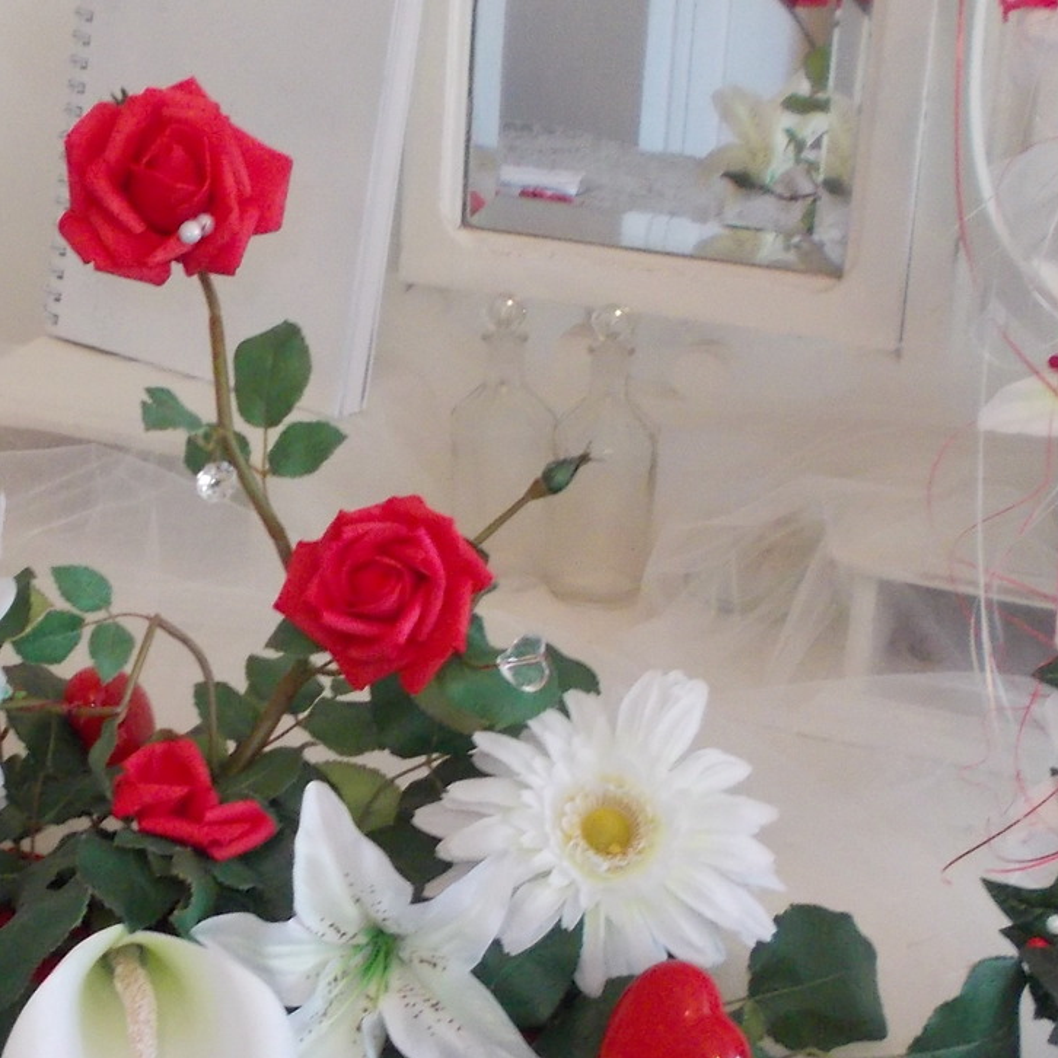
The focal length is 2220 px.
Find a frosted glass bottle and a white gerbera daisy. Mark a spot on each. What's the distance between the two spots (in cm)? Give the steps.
Frosted glass bottle: pixel (606, 477), depth: about 99.3 cm
White gerbera daisy: pixel (612, 832), depth: about 69.6 cm
Gap across the image: about 12.8 cm
Depth gap = 99.3 - 69.6 = 29.7 cm
Total distance = sqrt(gap across the image^2 + depth gap^2) = sqrt(12.8^2 + 29.7^2) = 32.3 cm
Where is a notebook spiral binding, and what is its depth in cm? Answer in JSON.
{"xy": [86, 10], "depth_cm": 108.1}
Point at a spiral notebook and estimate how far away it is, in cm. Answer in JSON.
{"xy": [265, 38], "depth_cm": 102.1}
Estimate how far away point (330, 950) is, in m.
0.696
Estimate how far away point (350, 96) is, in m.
1.003
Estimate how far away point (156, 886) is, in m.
0.712
